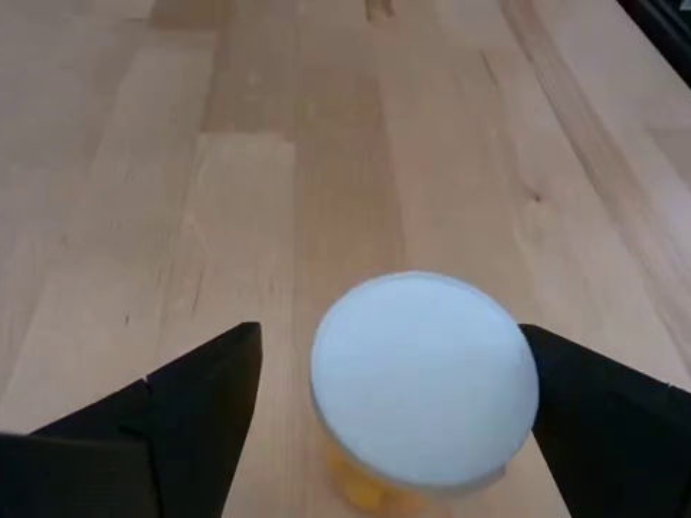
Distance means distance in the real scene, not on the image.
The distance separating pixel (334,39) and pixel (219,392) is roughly 264 millimetres.
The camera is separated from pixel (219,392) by 80 millimetres.
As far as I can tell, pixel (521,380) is 92 millimetres from the camera.
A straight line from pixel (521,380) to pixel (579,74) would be 255 millimetres long.
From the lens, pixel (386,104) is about 253 millimetres away.
